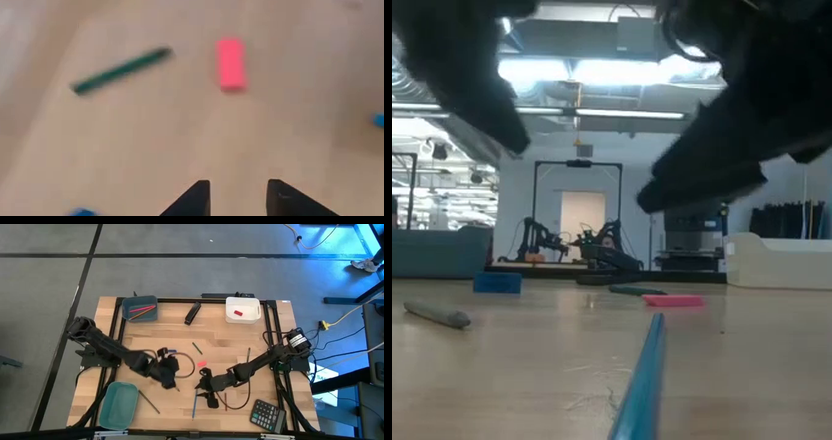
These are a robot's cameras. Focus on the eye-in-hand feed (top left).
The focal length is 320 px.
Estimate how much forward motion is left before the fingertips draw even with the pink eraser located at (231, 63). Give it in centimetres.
16.7 cm
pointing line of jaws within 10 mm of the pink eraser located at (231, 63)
no
